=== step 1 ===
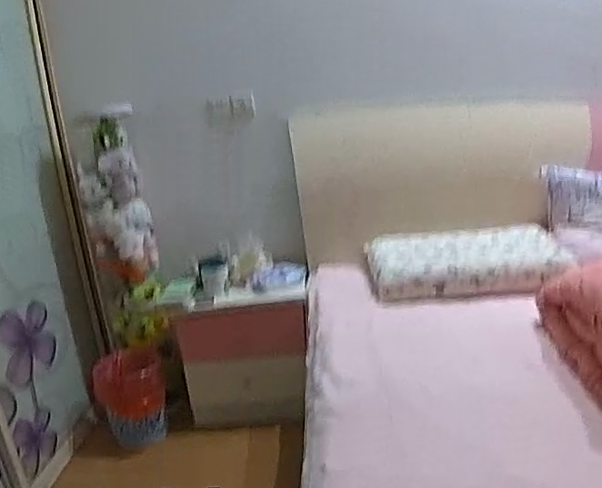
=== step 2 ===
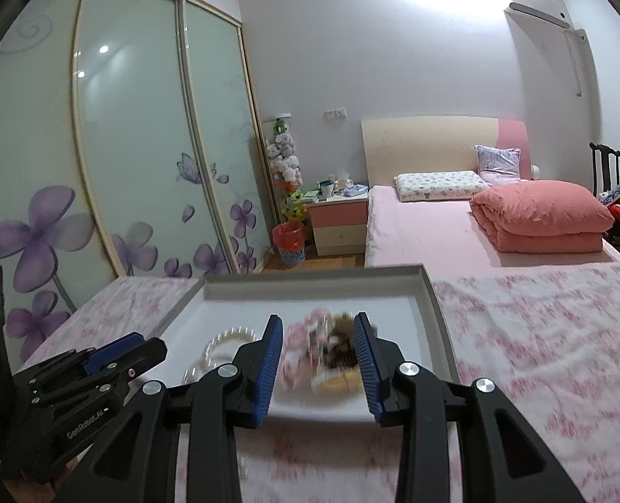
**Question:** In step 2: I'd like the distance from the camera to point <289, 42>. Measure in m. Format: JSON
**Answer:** {"answer_m": 1.67}

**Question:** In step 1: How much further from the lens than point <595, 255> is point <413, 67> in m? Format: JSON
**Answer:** {"answer_m": 0.34}

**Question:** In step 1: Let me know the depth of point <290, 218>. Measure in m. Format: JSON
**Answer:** {"answer_m": 2.10}

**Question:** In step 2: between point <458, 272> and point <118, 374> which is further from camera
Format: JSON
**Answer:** {"answer": "point <458, 272>"}

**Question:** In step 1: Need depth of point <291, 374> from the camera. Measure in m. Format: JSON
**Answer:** {"answer_m": 1.83}

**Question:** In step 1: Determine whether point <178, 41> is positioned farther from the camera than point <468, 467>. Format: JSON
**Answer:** {"answer": true}

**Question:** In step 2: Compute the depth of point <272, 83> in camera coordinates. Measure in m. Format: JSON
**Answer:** {"answer_m": 1.87}

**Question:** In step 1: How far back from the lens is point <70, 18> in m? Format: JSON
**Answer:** {"answer_m": 2.00}

